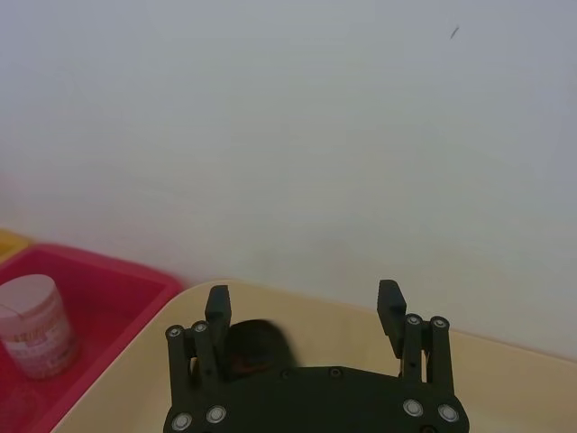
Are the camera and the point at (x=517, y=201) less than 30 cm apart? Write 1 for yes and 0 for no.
1

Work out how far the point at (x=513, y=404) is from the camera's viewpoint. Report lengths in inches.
About 10.5 in.

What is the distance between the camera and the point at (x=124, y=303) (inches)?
About 13.7 in.

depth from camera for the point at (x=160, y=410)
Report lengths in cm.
About 28.1 cm.

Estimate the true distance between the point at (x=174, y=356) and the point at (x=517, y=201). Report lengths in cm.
About 20.9 cm.

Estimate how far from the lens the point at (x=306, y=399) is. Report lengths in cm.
About 10.4 cm.

